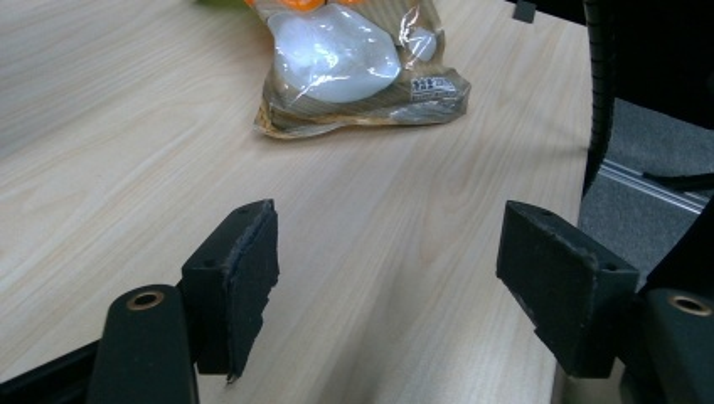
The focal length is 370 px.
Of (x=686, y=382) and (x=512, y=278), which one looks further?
(x=512, y=278)

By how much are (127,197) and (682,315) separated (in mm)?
215

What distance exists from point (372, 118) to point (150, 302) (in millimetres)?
183

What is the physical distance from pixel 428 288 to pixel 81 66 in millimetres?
270

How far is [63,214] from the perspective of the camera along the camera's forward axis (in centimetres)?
17.7

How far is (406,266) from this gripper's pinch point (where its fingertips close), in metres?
0.07

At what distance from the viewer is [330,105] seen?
0.721 ft

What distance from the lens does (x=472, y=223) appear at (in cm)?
20.0

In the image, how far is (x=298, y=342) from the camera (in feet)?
0.50

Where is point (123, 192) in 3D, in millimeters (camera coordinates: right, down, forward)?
(-121, -5, 188)

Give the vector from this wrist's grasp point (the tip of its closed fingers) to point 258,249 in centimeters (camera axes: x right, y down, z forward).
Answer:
(-3.3, 0.4, -2.8)

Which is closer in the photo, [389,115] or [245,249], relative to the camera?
[245,249]

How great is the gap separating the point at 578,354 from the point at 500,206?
145mm

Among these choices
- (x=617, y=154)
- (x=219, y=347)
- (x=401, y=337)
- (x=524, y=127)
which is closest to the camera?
(x=219, y=347)

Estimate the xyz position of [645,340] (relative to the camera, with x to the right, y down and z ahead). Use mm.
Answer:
(50, 24, 62)

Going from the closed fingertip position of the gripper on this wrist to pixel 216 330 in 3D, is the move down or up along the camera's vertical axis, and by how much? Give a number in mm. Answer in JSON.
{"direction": "down", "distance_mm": 17}

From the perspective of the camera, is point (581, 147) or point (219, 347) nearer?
point (219, 347)

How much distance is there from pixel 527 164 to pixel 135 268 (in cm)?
22.7

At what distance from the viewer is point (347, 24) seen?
23.4 cm

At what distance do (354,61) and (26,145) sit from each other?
7.52 inches

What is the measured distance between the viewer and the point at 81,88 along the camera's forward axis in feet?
0.77

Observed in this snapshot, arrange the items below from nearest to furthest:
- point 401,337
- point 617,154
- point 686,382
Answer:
point 686,382
point 401,337
point 617,154

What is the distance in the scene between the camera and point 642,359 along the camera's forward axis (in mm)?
63

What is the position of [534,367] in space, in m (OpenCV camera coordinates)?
(0.076, 0.071, 0.155)

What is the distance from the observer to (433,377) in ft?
0.49

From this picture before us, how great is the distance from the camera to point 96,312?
0.494 ft

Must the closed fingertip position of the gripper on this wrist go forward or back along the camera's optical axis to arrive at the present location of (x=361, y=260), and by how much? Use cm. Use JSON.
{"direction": "forward", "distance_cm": 6.5}
